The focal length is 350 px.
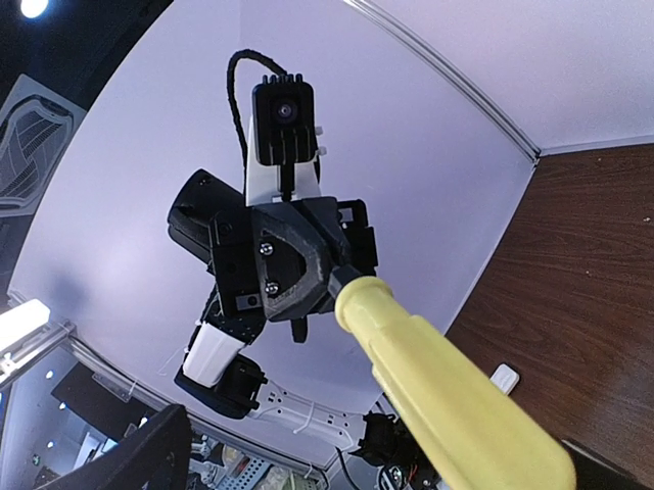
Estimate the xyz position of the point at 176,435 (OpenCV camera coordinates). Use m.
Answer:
(-0.045, 0.055, 0.082)

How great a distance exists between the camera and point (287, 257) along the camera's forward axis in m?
0.184

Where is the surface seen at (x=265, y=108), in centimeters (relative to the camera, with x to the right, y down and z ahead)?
(-3.9, -7.8, 18.9)

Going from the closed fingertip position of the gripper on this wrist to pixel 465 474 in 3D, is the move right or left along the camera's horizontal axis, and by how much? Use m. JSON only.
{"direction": "right", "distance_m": 0.019}

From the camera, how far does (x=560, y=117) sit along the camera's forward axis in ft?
2.068

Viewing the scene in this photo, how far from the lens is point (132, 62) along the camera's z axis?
0.594 meters

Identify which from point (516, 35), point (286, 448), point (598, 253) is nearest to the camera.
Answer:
point (598, 253)

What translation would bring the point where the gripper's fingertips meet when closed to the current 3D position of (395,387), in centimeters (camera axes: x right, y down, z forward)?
(1.2, -2.4, -2.5)

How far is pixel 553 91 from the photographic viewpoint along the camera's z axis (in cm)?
58.0

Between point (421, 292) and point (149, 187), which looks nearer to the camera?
point (149, 187)

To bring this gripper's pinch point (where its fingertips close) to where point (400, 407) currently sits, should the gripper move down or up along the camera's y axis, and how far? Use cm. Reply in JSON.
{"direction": "up", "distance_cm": 2.0}

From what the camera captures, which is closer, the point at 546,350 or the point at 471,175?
the point at 546,350

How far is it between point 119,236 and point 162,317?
0.641 feet

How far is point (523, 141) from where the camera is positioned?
0.786 meters

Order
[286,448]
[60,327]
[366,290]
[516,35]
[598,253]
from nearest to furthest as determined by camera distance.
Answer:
[366,290] < [598,253] < [516,35] < [60,327] < [286,448]

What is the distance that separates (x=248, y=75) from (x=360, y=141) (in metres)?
0.278

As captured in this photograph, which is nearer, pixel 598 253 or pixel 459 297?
pixel 598 253

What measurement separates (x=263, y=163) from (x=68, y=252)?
0.668 meters

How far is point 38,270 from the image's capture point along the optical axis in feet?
1.920

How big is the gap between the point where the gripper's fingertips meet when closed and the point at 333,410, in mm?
505

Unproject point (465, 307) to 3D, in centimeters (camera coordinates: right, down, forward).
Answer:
(29.9, 14.6, 73.0)

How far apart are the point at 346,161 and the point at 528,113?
463mm

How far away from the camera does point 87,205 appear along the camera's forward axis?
60.5 cm

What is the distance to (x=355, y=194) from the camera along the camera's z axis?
2.386 ft

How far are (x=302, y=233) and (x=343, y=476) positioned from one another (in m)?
0.793

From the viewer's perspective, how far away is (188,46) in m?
0.620

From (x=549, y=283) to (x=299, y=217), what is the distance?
1.886 ft
